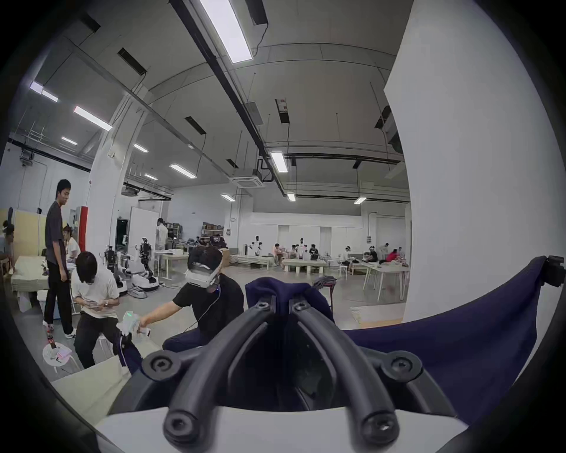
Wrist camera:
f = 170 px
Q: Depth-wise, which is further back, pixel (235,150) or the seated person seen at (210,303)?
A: pixel (235,150)
